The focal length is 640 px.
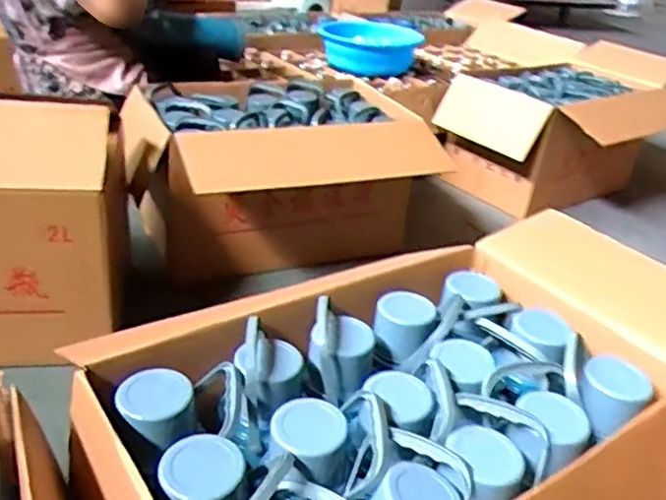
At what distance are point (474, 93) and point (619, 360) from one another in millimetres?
1355

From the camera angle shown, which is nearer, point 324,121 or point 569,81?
point 324,121

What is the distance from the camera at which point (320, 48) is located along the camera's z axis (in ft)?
8.316

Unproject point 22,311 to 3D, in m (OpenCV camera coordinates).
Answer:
(-0.612, 0.121, 1.266)

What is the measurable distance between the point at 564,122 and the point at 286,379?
4.797ft

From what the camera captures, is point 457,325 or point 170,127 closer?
point 457,325

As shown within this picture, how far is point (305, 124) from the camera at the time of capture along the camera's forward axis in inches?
66.37

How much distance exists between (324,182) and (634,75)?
1.410 meters

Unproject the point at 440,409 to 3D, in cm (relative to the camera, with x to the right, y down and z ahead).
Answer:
(13.2, 19.8, 79.5)

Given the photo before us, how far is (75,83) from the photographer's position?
1792 millimetres

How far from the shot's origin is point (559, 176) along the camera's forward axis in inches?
80.54

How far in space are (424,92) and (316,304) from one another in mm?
1467

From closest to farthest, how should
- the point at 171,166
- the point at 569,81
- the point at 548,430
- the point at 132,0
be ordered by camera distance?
the point at 548,430
the point at 171,166
the point at 132,0
the point at 569,81

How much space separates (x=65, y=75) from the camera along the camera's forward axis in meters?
1.735

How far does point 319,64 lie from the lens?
90.78 inches

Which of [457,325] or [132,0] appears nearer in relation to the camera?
[457,325]

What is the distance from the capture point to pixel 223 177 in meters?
1.428

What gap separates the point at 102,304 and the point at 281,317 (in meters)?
0.593

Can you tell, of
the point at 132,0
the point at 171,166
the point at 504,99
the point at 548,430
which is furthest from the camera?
the point at 504,99

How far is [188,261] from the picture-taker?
1.589m

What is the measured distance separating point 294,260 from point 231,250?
23.3 cm

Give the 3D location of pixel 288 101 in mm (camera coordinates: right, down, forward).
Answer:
(-122, -409, 1777)

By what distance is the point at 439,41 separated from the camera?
2773 mm
